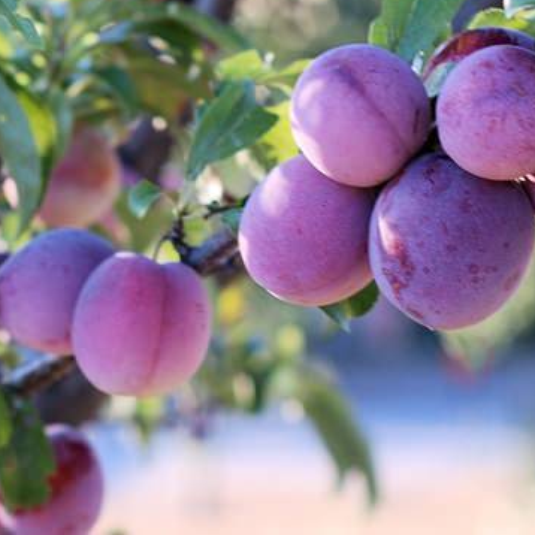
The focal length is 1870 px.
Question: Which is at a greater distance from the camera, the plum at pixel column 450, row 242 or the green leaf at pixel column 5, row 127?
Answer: green leaf

